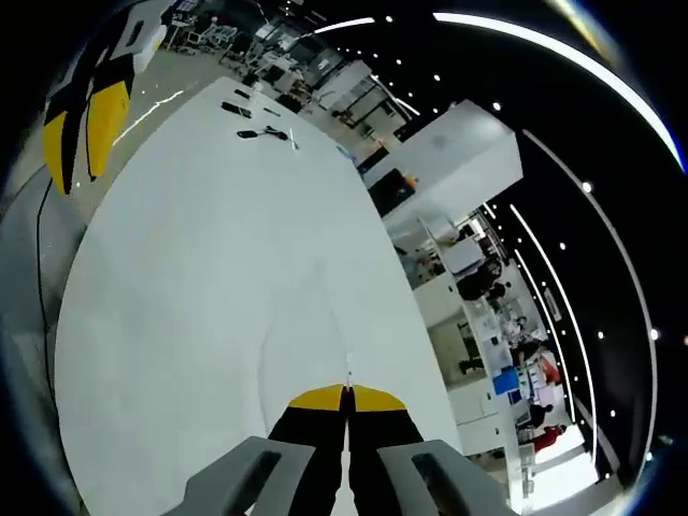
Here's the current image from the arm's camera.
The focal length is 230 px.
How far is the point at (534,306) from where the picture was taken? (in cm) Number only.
445.7
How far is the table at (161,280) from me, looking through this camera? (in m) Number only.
0.291
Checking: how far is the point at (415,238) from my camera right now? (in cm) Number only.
307.1
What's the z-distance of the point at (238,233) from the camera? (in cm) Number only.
47.0
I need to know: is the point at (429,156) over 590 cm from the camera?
no
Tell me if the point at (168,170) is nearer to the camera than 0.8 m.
yes
